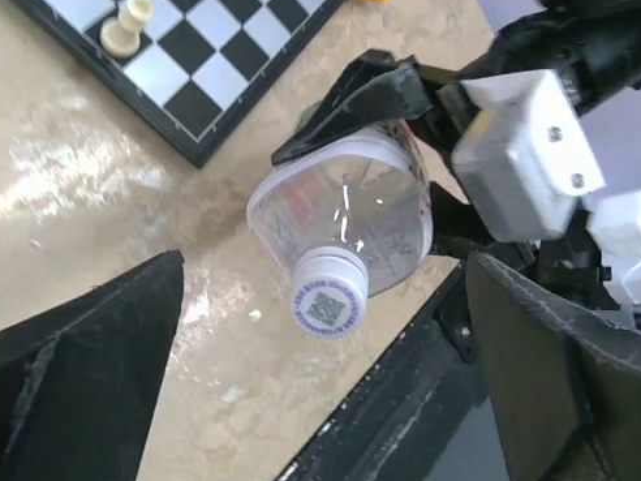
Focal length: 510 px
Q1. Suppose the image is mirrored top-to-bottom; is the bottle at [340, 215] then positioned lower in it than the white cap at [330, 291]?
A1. yes

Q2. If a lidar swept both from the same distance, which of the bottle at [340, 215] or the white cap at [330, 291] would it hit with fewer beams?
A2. the white cap

